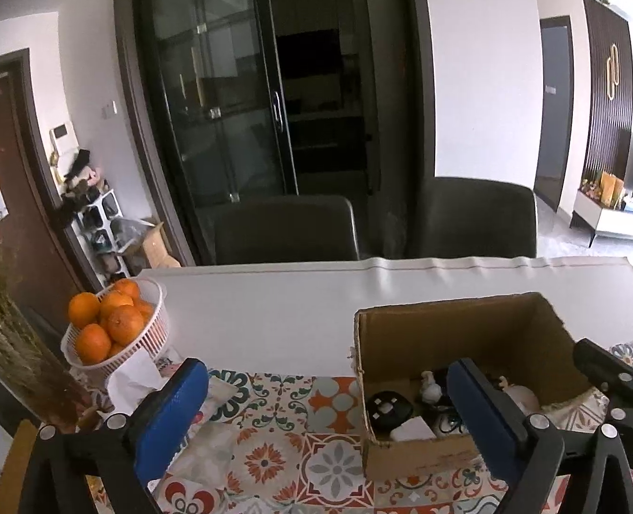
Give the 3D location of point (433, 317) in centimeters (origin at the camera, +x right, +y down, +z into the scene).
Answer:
(13.0, 6.6, 30.0)

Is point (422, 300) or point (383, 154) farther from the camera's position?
point (383, 154)

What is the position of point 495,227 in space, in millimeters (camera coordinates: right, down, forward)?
(506, -94, 716)

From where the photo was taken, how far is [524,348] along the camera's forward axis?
303 millimetres

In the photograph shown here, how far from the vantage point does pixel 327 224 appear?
679 mm

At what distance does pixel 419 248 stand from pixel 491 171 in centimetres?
86.9

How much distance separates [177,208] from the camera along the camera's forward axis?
1696mm

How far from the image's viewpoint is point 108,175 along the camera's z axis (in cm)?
148.1

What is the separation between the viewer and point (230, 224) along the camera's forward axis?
731 mm

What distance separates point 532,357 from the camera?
0.922ft

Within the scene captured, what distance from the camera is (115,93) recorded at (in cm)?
118.6

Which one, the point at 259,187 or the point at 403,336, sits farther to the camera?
the point at 259,187

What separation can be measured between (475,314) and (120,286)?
0.648 meters

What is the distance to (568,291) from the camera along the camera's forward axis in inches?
18.02

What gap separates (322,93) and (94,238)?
7.893ft

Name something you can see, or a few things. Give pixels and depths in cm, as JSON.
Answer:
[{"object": "black round gadget", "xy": [388, 412], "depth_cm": 30.6}, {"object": "white table", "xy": [284, 298], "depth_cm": 57.3}, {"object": "white tissue", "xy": [135, 378], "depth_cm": 29.0}]

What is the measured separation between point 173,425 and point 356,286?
1.683 ft
